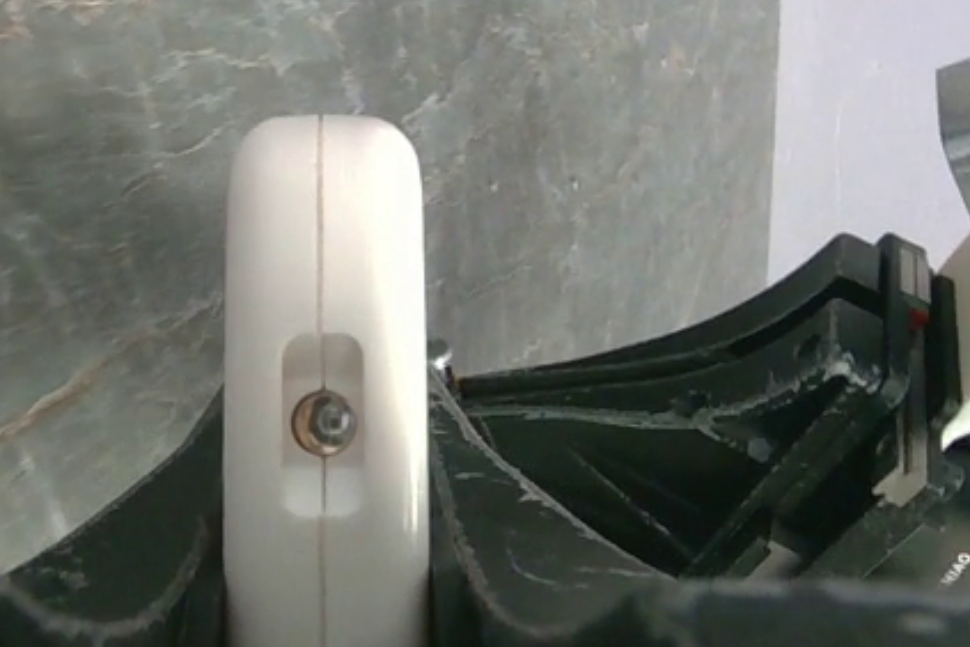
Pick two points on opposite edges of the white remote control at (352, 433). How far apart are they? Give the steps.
Physical span ≈ 1.7 cm
Opposite edges: (225, 433), (427, 433)
Span in pixels = 427 - 225 = 202 px
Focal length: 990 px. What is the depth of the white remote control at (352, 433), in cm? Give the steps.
Distance from the camera = focal length * physical span / span in pixels = 990 * 1.7 / 202 = 8.3 cm
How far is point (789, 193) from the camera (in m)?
0.730
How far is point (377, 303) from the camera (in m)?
0.080
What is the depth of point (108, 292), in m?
0.187
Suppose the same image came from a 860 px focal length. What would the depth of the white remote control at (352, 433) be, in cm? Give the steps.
Distance from the camera = focal length * physical span / span in pixels = 860 * 1.7 / 202 = 7.2 cm
